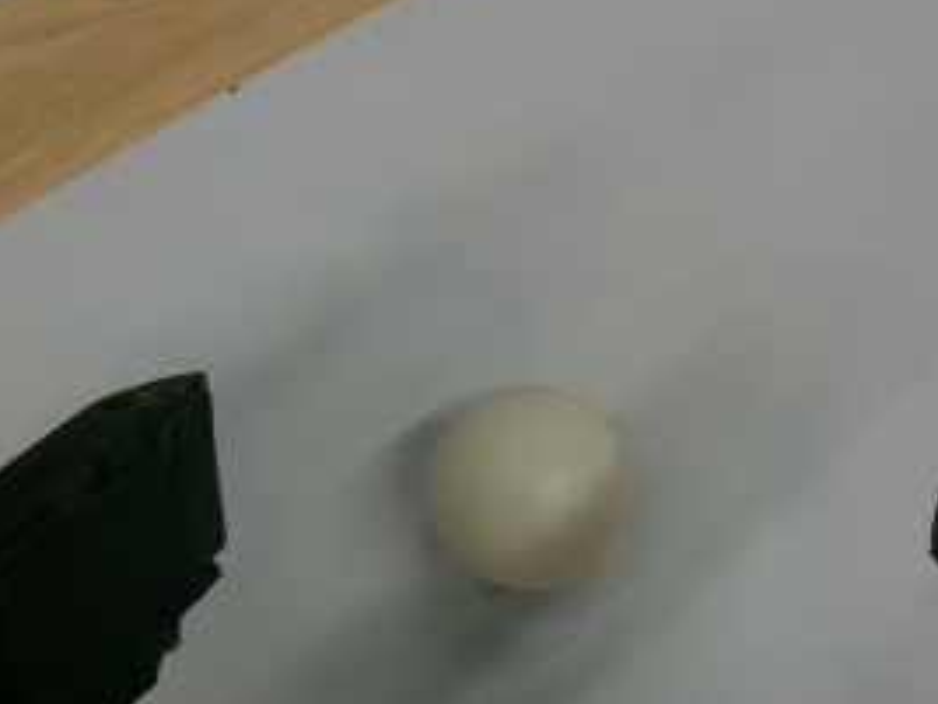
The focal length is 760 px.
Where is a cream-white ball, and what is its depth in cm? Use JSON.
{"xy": [530, 478], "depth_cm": 13.6}
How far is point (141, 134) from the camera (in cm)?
22.7
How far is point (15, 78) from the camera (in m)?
0.232
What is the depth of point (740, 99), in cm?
21.7
